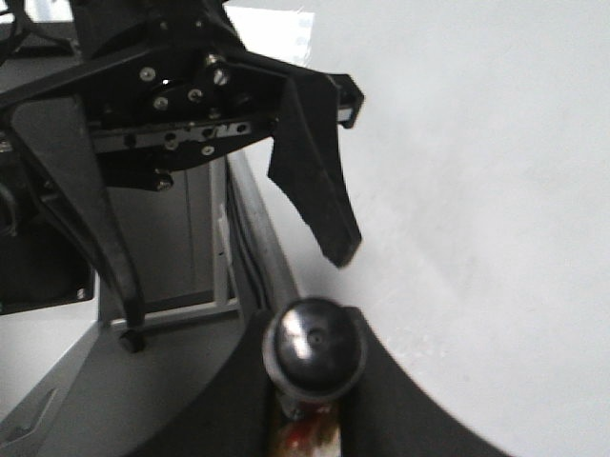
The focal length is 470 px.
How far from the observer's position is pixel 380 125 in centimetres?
37.9

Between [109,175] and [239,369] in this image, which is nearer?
[239,369]

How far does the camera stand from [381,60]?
0.421 m

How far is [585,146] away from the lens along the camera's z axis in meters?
0.261

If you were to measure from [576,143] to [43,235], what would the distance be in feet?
1.330

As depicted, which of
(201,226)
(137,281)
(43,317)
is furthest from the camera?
(201,226)

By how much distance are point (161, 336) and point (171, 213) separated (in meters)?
0.411

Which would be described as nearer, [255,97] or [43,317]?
[255,97]

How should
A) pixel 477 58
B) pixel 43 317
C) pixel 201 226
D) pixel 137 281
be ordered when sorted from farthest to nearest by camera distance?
1. pixel 201 226
2. pixel 43 317
3. pixel 477 58
4. pixel 137 281

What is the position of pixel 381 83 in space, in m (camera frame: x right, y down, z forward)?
(0.063, -0.117, 0.405)

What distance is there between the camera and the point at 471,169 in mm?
301

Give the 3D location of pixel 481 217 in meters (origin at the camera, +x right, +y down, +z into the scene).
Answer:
(0.103, -0.001, 0.279)

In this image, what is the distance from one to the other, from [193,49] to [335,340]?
129 millimetres

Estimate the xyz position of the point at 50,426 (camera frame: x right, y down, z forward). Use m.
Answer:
(-0.245, 0.198, 0.447)

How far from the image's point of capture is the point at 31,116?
0.471ft

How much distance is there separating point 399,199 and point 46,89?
0.232 metres

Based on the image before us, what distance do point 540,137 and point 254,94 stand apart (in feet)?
0.604

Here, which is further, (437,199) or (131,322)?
(437,199)

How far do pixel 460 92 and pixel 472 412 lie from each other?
22.0 centimetres

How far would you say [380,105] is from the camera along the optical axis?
39.2 cm

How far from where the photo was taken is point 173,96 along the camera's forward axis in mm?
176

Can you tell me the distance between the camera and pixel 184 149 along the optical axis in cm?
19.4

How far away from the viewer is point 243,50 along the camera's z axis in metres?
0.186
